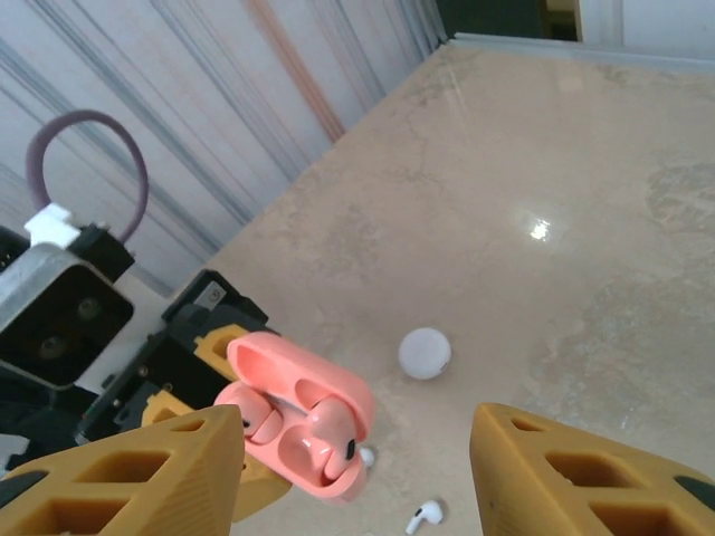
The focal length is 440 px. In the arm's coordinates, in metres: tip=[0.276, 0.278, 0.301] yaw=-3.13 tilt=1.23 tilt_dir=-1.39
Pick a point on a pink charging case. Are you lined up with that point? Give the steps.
Pink charging case: at (279, 369)
Where the gripper would land if it went straight down: below the picture
Gap right in the picture ≈ -0.045 m
Gap up in the picture ≈ 0.038 m
Picture right, in the arm's axes = (cos(yaw), sin(yaw)) = (cos(-3.13), sin(-3.13)) = (-1.000, -0.012)
Picture up, in the arm's axes = (-sin(yaw), cos(yaw)) = (0.012, -1.000)
Move = gap right × picture right + gap up × picture up = -0.045 × (-1.000, -0.012) + 0.038 × (0.012, -1.000) = (0.045, -0.037) m
Target = tip + move = (0.276, 0.278) + (0.045, -0.037) = (0.321, 0.241) m
Length of the move = √(0.045² + (-0.037)²) = 0.058 m
Lined up (within 0.02 m)? 0.058 ≥ 0.02, so no
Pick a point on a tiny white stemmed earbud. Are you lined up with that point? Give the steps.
Tiny white stemmed earbud: at (430, 510)
Where the gripper would land if it went straight down: below the picture
Gap right in the picture ≈ -0.073 m
Gap up in the picture ≈ 0.045 m
Picture right, in the arm's axes = (cos(yaw), sin(yaw)) = (cos(-3.13), sin(-3.13)) = (-1.000, -0.012)
Picture up, in the arm's axes = (-sin(yaw), cos(yaw)) = (0.012, -1.000)
Move = gap right × picture right + gap up × picture up = -0.073 × (-1.000, -0.012) + 0.045 × (0.012, -1.000) = (0.074, -0.044) m
Target = tip + move = (0.276, 0.278) + (0.074, -0.044) = (0.350, 0.234) m
Length of the move = √(0.074² + (-0.044)²) = 0.086 m
Lined up (within 0.02 m)? 0.086 ≥ 0.02, so no
